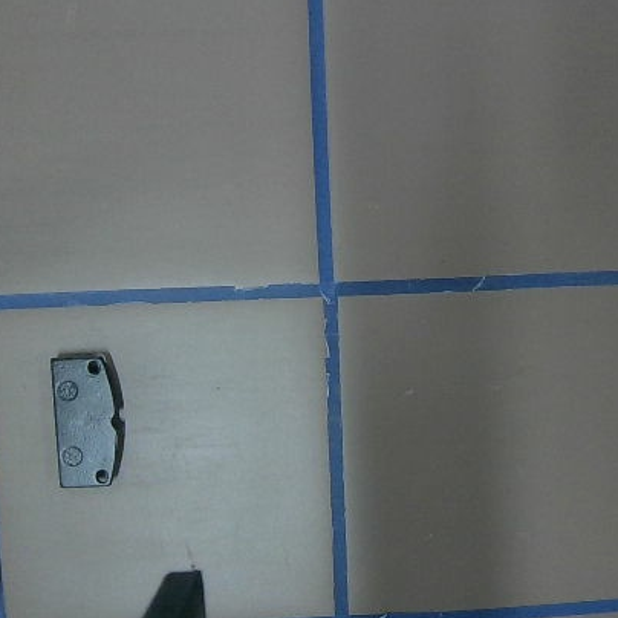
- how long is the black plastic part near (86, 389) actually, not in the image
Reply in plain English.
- Probably 3.6 in.
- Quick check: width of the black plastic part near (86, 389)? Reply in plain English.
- It measures about 1.7 in.
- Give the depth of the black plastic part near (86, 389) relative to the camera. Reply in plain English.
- I'd say 18.7 in.
